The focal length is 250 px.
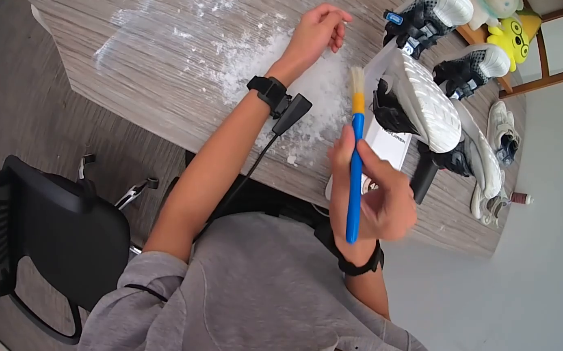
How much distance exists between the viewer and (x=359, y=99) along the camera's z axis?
0.22 metres

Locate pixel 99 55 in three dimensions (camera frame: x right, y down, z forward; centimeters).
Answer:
(-31.6, -19.2, 30.5)

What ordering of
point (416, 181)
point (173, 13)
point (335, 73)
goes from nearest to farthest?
point (173, 13) < point (335, 73) < point (416, 181)

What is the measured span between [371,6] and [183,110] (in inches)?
17.24

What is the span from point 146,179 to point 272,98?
912 mm

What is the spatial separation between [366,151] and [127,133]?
1.17m

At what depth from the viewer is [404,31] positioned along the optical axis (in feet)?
0.91

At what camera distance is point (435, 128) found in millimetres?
182

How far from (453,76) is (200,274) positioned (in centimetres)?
46.7

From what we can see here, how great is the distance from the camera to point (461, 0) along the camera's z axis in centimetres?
19.0

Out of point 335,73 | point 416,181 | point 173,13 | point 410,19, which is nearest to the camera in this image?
point 410,19

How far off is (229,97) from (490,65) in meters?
0.43

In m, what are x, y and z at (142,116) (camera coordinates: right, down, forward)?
(-0.220, -0.086, 0.342)

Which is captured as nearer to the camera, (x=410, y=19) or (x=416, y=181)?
(x=410, y=19)

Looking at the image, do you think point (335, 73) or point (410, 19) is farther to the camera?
point (335, 73)

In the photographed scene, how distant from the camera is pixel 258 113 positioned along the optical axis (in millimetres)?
333

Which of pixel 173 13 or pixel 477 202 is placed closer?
pixel 173 13

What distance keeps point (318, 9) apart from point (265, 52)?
115 mm

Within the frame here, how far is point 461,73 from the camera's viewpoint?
11.93 inches

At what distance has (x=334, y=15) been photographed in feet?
1.06

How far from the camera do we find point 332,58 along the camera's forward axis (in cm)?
40.9

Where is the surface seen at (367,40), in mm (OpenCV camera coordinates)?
(171, -263, 420)

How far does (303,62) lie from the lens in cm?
32.1
